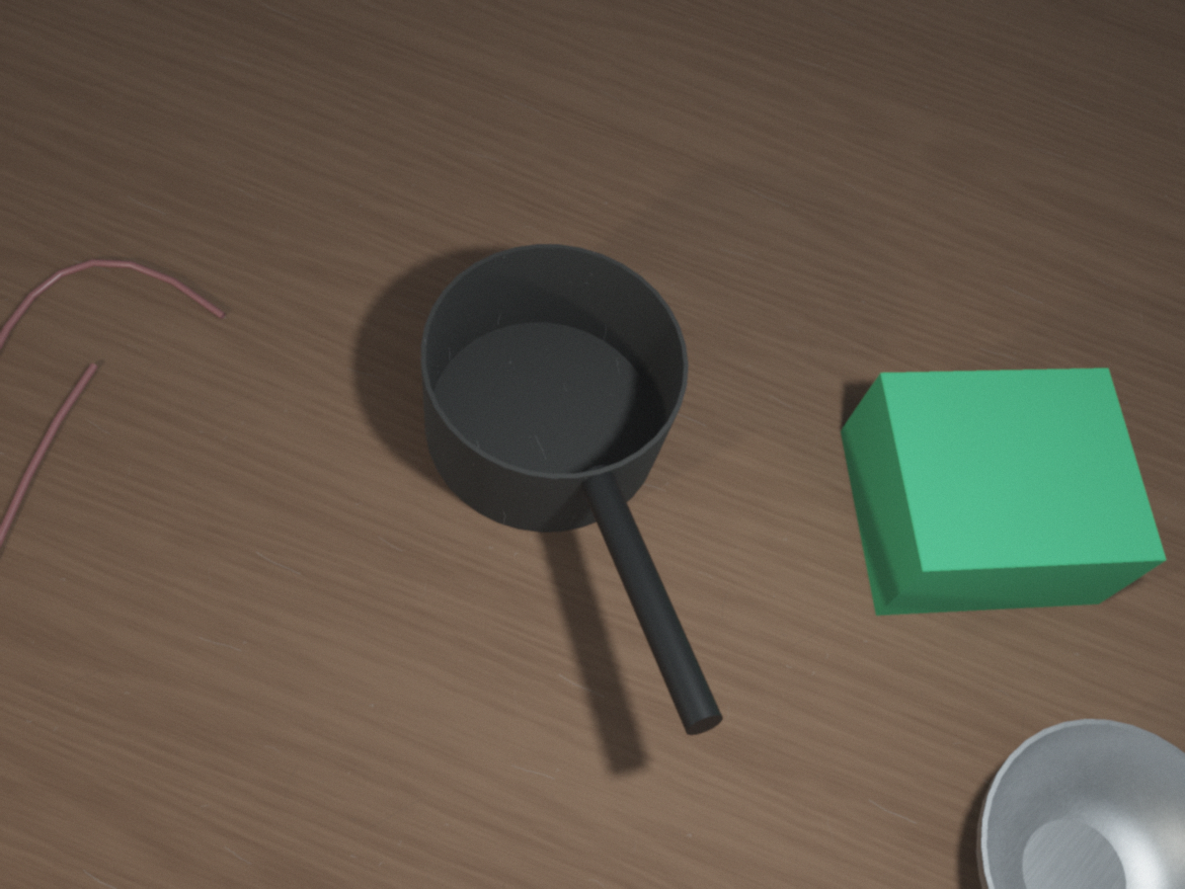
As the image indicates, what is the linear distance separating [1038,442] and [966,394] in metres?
0.055

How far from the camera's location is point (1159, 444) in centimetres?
92.7

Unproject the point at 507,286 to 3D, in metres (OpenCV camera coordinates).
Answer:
(-0.058, -0.108, 0.852)

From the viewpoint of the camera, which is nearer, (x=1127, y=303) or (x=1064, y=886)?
(x=1064, y=886)

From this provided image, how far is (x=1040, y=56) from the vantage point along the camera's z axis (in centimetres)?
108.6

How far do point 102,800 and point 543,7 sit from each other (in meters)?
0.697

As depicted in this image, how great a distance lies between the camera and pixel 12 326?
0.851 meters

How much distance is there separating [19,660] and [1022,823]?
630 mm

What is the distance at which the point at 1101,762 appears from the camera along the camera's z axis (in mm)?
786

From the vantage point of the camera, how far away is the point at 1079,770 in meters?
0.790

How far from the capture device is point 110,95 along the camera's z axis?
3.109 ft

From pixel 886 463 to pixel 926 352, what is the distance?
0.527 ft

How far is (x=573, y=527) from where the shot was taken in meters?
0.837

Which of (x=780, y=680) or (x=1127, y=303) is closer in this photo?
(x=780, y=680)

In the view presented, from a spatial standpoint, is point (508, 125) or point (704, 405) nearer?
point (704, 405)

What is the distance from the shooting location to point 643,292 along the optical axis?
0.826 meters

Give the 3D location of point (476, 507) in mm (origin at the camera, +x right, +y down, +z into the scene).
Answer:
(-77, 42, 830)
